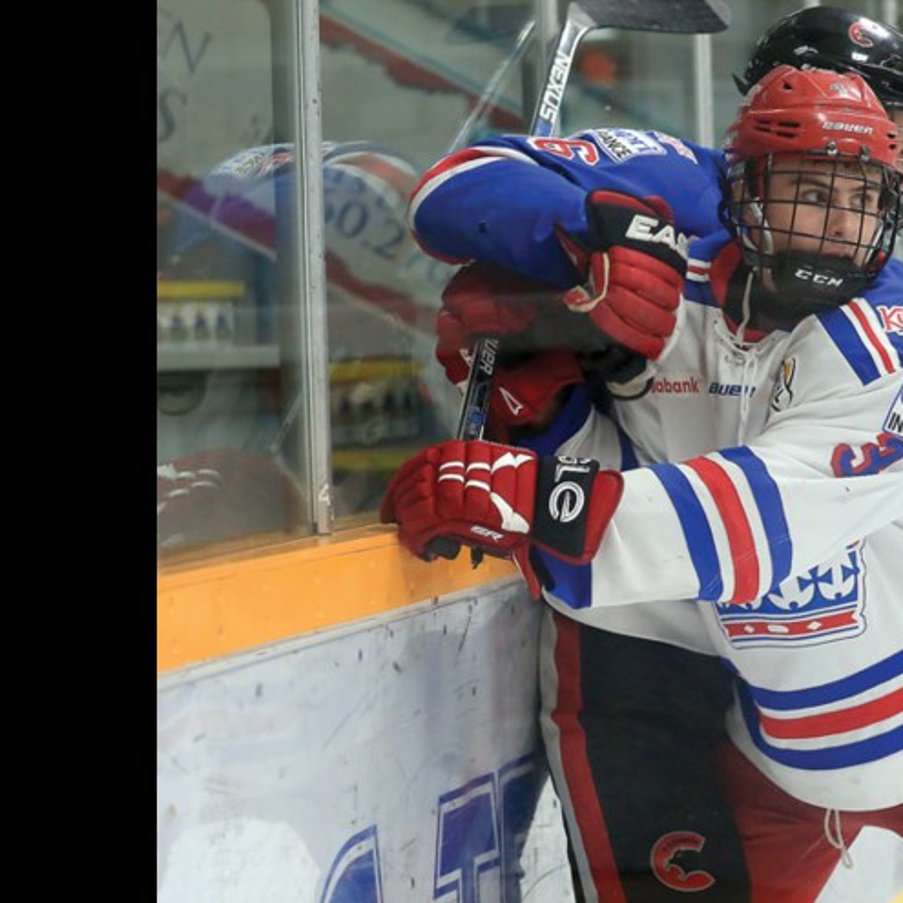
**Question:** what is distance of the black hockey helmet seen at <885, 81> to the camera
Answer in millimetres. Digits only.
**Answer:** 3550

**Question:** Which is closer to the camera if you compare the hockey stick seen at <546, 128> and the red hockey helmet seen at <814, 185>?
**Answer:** red hockey helmet

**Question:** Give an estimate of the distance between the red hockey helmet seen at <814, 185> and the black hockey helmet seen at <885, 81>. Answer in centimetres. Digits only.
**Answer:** 26.2

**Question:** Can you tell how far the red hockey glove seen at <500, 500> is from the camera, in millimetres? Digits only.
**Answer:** 3182

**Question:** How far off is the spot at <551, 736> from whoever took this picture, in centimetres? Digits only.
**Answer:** 364.1

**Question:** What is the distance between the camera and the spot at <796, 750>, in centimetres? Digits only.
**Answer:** 364.1

